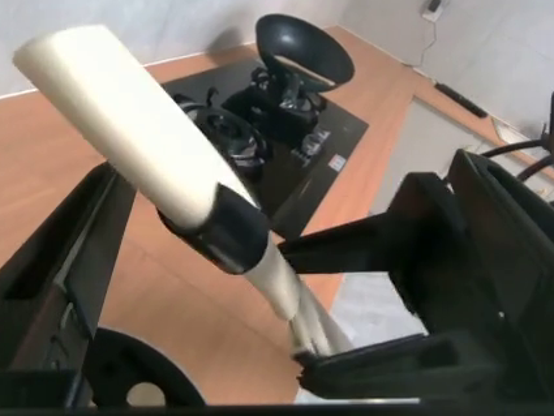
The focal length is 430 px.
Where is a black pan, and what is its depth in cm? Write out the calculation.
Pixel: (303, 54)
Edges: (255, 27), (351, 78)
Apparent size = sqrt((351 - 255)**2 + (78 - 27)**2) = 109 px
True size ~ 28.5 cm
Depth = focal length * true size / apparent size = 430 * 28.5 / 109 = 112.4 cm
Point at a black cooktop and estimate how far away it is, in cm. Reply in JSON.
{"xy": [278, 142], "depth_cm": 93.3}
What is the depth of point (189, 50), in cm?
103.8
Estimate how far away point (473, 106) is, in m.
1.903
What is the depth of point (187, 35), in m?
0.982
